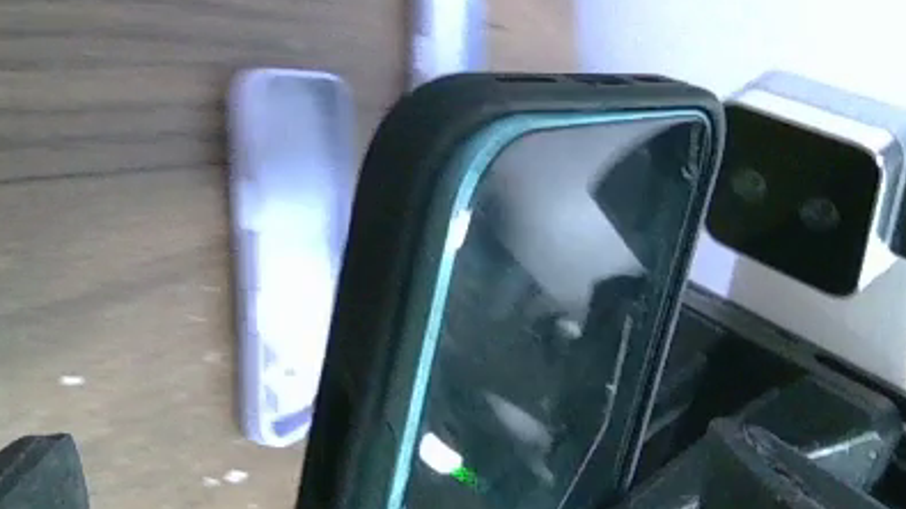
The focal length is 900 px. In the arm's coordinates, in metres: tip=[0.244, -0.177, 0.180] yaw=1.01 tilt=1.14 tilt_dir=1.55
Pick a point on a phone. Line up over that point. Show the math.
Phone: pixel (292, 118)
Spot straight below the gripper: (369, 478)
Gap right in the picture ~ 0.233 m, after correcting for the viewing angle (in raw pixels, the point is left of the landing spot)
Gap up in the picture ~ 0.066 m
Picture right, in the arm's axes = (cos(yaw), sin(yaw)) = (cos(1.01), sin(1.01)) = (0.532, 0.847)
Picture up, in the arm's axes = (-sin(yaw), cos(yaw)) = (-0.847, 0.532)
Move = gap right * picture right + gap up * picture up = 0.233 * (0.532, 0.847) + 0.066 * (-0.847, 0.532) = (0.068, 0.232) m
Target = tip + move = (0.244, -0.177) + (0.068, 0.232) = (0.312, 0.055) m
Length of the move = sqrt(0.068**2 + 0.232**2) = 0.242 m
Already lined up (within 0.02 m)? 0.242 >= 0.02, so no
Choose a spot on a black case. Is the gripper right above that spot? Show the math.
Black case: pixel (434, 122)
Spot straight below the gripper: (369, 478)
Gap right in the picture ~ 0.000 m
Gap up in the picture ~ 0.038 m
Picture right, in the arm's axes = (cos(yaw), sin(yaw)) = (cos(1.01), sin(1.01)) = (0.532, 0.847)
Picture up, in the arm's axes = (-sin(yaw), cos(yaw)) = (-0.847, 0.532)
Move = gap right * picture right + gap up * picture up = 0.000 * (0.532, 0.847) + 0.038 * (-0.847, 0.532) = (-0.032, 0.020) m
Target = tip + move = (0.244, -0.177) + (-0.032, 0.020) = (0.212, -0.157) m
Length of the move = sqrt((-0.032)**2 + 0.020**2) = 0.038 m
Lined up (within 0.02 m)? 0.038 >= 0.02, so no
